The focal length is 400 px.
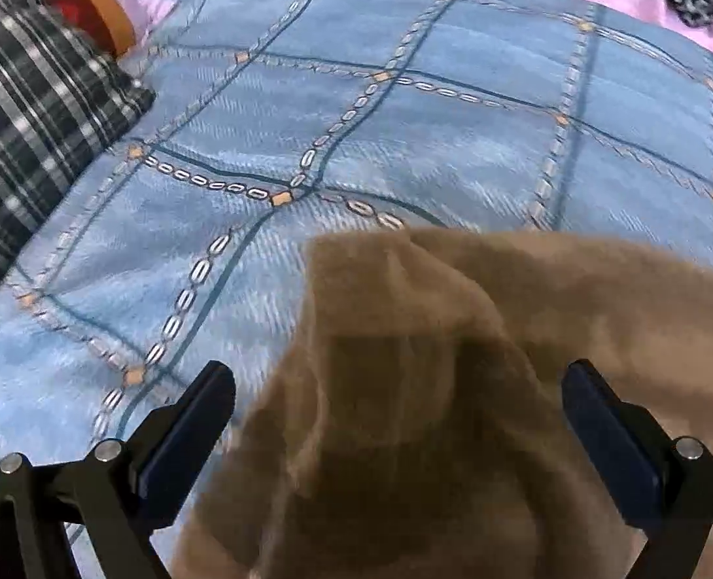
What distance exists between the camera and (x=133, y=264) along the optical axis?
0.196 metres

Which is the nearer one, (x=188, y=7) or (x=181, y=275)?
(x=181, y=275)

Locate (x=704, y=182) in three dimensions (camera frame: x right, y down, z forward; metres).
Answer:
(0.239, -0.068, 0.192)

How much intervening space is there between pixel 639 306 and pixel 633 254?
0.027 metres

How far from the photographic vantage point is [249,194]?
0.705 ft

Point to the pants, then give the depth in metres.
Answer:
[399,320], 0.136 metres

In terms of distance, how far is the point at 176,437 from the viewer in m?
0.080

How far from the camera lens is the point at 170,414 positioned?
0.280 ft

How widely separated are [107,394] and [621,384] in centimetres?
23.4

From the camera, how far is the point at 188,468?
0.083 m

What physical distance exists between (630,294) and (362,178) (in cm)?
15.0

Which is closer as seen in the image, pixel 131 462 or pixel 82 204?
pixel 131 462

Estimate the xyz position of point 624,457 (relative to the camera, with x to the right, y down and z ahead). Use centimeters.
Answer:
(5.6, 3.8, 6.7)

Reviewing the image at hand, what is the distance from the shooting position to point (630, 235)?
7.17 inches

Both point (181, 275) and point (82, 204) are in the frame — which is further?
point (82, 204)

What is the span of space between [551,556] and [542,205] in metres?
0.170

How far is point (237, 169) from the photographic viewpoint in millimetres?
229

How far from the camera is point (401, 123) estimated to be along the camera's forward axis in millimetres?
229
